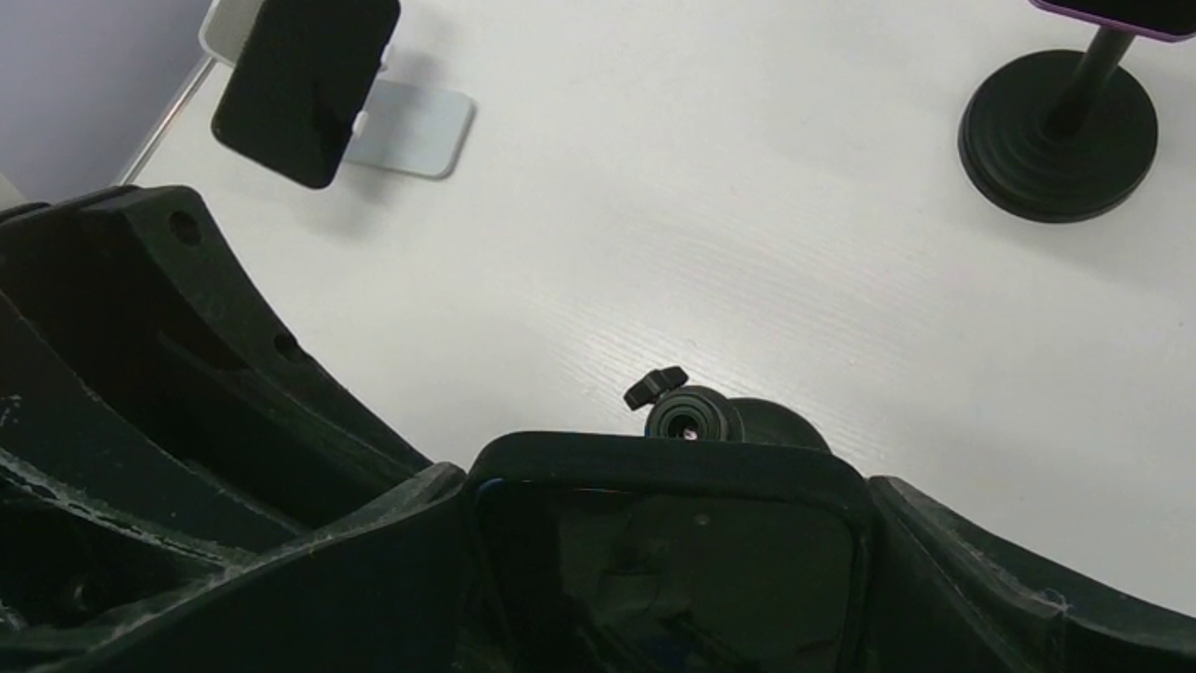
Which way should the dark phone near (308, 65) be pushed to move it toward the middle of the photo, right or left? -> Right
Someone directly behind the camera, looking where it looks, wants to face the dark phone. Should they turn right or left? -> Left
